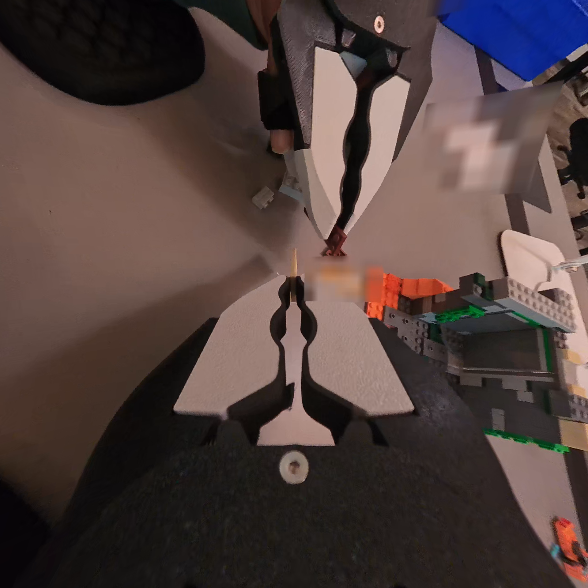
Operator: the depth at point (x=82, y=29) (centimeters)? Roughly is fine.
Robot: 16 centimeters
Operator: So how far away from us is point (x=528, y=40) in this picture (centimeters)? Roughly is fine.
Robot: 44 centimeters
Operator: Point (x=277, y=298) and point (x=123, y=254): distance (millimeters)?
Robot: 113 millimeters
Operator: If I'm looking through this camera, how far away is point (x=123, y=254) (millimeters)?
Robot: 153 millimeters
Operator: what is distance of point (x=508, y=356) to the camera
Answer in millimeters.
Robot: 206 millimeters
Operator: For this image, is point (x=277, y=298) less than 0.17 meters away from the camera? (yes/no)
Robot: yes
